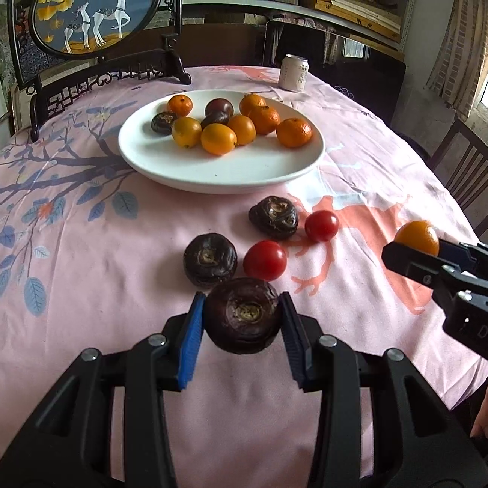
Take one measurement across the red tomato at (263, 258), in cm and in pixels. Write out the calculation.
Real size ≈ 3.1 cm
Edge pixels: (245, 254), (286, 265)
Size in pixels = √((286 − 245)² + (265 − 254)²) = 42 px
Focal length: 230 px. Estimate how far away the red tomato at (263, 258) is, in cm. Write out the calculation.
Distance from the camera = focal length × real size ÷ size in pixels = 230 × 3.1 ÷ 42 = 17.0 cm
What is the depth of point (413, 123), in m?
1.104
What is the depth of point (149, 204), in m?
0.213
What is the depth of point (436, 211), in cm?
25.1
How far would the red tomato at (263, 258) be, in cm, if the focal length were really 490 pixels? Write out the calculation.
Distance from the camera = focal length × real size ÷ size in pixels = 490 × 3.1 ÷ 42 = 36.2 cm
